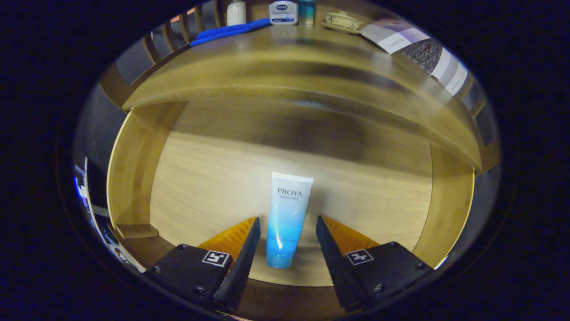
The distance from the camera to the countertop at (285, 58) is 75 millimetres.
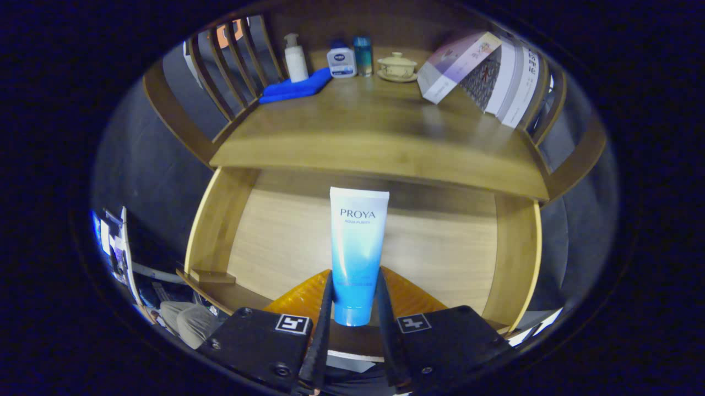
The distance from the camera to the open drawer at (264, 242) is 267 millimetres.
